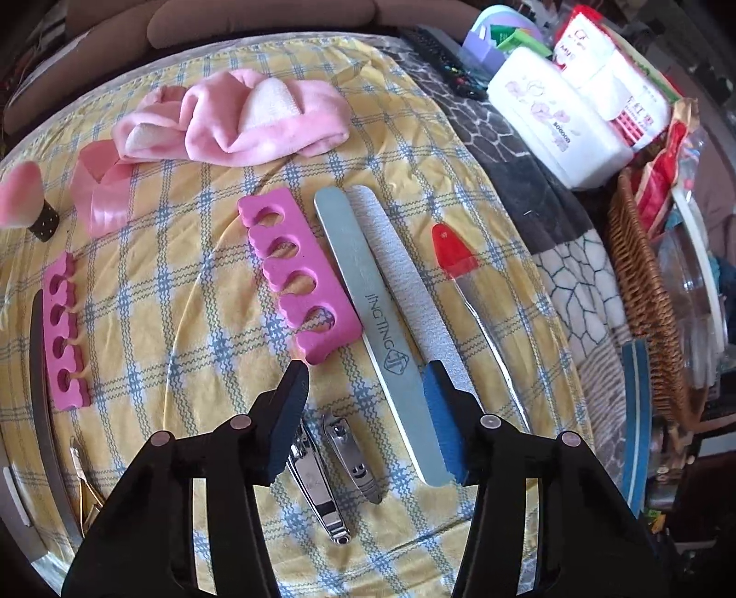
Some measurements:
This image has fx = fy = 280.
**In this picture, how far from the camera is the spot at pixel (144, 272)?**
12.2 centimetres

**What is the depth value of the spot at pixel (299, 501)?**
10.7 centimetres

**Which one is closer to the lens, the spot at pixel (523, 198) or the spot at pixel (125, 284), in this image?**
The spot at pixel (125, 284)

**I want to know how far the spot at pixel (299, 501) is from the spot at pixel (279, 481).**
1.4 centimetres

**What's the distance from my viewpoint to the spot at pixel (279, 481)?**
10.9 centimetres

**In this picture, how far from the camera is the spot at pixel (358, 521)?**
10.9 centimetres

